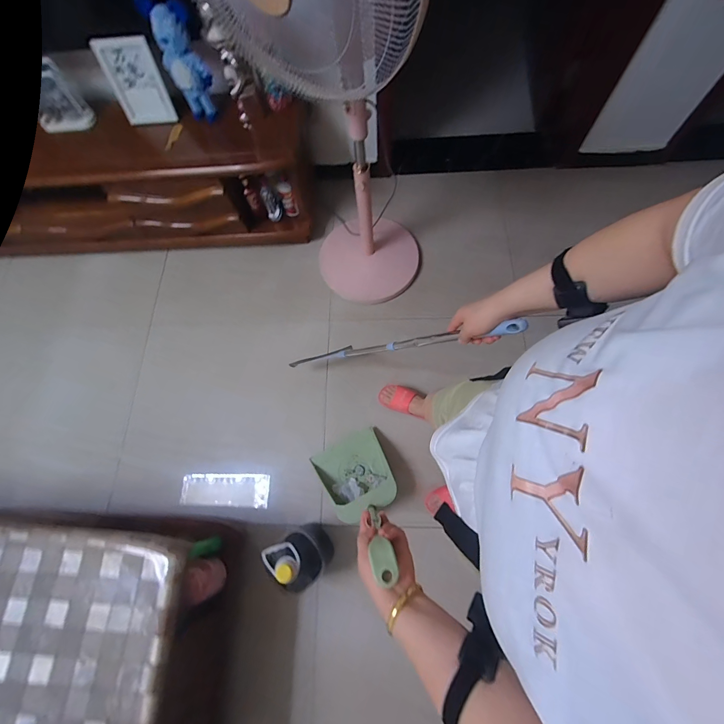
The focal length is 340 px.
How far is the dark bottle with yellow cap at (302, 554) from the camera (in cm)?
98.9
